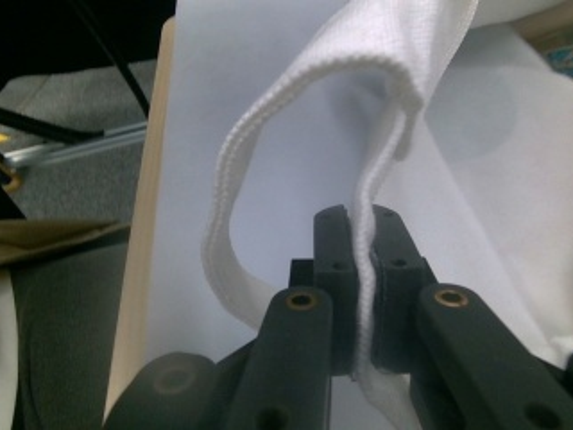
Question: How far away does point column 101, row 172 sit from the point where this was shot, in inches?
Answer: 45.2

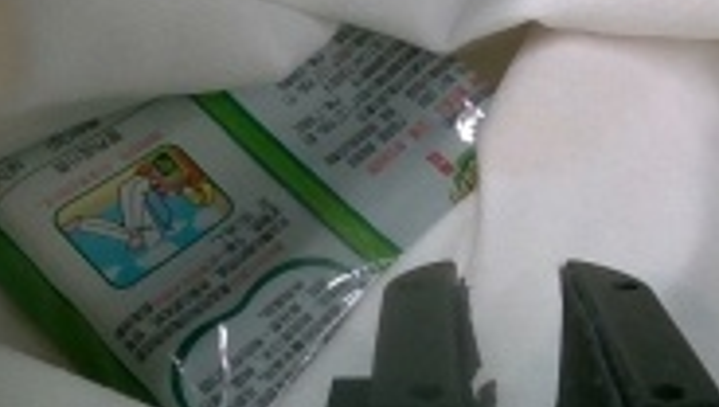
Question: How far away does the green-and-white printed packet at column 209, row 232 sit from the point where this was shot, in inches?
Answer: 6.4

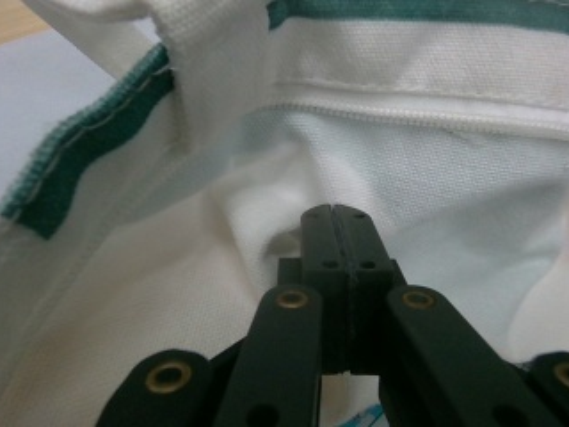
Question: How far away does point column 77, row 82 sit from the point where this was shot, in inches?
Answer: 8.1

